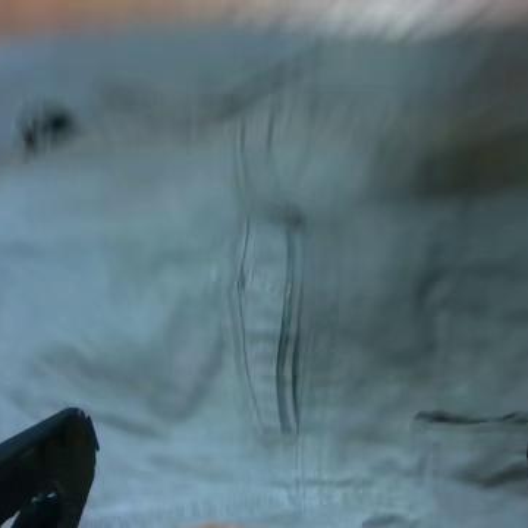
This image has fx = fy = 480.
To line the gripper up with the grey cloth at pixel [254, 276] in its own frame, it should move 2.8 cm to the left and 3.0 cm down.
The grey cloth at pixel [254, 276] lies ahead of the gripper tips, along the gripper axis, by 13.3 cm.
